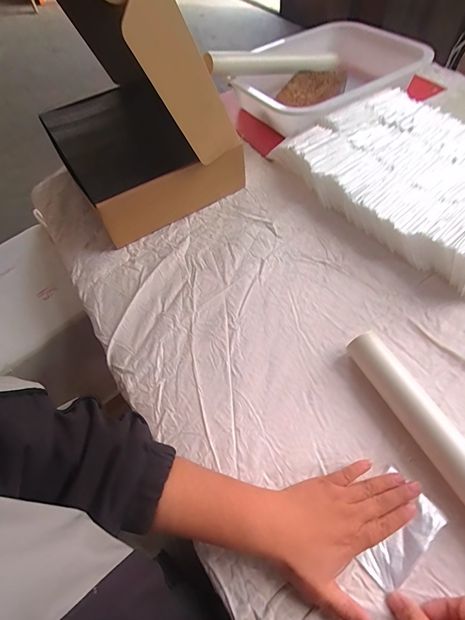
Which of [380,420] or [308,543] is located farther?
[380,420]

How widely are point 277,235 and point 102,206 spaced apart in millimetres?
269

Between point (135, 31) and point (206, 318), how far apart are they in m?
0.329

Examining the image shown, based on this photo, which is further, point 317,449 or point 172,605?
point 317,449

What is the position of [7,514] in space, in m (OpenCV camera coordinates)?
(-0.130, 0.118, 0.197)

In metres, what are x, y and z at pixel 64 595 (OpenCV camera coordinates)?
(-0.089, 0.152, 0.181)

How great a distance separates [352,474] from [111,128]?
0.711m

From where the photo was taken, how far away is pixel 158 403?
42.1cm

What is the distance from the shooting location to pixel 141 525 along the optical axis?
0.284 m

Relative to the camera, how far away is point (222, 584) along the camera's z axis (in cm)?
32.1

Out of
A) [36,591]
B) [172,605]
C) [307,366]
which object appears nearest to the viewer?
[36,591]

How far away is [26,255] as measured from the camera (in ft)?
2.489

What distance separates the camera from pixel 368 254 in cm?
51.3

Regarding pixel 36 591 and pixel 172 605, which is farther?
pixel 172 605

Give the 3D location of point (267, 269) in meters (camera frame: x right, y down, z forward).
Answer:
(0.053, -0.061, 0.514)

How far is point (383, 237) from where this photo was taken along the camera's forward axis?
502 millimetres

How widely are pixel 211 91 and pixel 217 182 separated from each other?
135mm

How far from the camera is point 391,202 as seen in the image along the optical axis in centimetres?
50.1

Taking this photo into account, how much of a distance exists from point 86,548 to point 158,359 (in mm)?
253

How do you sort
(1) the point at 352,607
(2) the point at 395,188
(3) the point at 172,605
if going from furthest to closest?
(2) the point at 395,188
(1) the point at 352,607
(3) the point at 172,605

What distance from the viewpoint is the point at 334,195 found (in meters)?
0.549

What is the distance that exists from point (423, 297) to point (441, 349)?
0.079 m

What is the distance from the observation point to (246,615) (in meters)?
0.307
